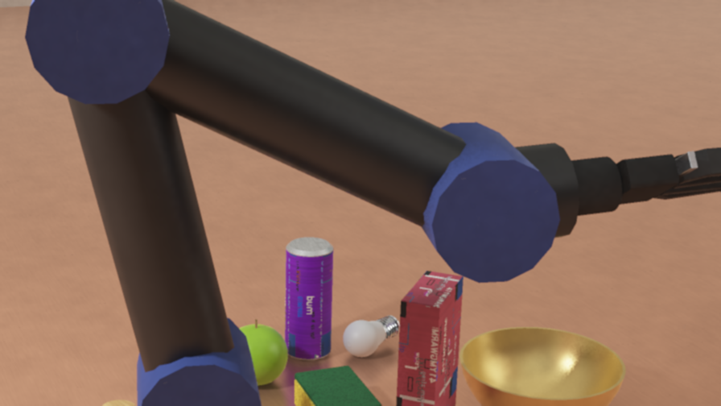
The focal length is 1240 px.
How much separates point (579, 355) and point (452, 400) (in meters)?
0.186

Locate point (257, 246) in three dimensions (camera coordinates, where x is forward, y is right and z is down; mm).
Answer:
(1758, -145, 61)

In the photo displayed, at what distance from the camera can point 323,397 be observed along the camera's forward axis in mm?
1255

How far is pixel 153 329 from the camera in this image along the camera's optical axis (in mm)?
984

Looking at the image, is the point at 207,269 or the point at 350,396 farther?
the point at 350,396

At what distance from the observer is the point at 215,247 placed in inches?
68.78

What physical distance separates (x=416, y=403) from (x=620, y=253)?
0.691 m

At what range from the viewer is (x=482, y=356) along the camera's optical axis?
1.342 metres

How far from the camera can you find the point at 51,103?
2480mm

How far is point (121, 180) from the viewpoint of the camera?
936 millimetres

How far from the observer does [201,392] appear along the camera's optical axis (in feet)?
3.230

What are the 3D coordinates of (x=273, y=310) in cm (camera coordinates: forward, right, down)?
(154.6, -10.9, 13.4)

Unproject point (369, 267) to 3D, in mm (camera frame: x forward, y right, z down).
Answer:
(1692, 13, 88)

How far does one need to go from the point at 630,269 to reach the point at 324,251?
1.758 ft

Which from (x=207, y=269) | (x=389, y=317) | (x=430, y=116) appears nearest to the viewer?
(x=207, y=269)

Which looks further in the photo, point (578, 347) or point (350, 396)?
point (578, 347)

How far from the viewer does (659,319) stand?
1.557 meters

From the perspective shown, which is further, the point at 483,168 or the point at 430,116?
the point at 430,116

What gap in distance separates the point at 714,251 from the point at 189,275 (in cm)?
104.3

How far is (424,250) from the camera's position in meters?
1.760

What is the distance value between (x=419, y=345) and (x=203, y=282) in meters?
0.256

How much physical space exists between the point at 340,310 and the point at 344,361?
14.3 centimetres

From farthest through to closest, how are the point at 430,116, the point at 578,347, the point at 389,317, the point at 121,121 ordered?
the point at 430,116 > the point at 389,317 > the point at 578,347 > the point at 121,121
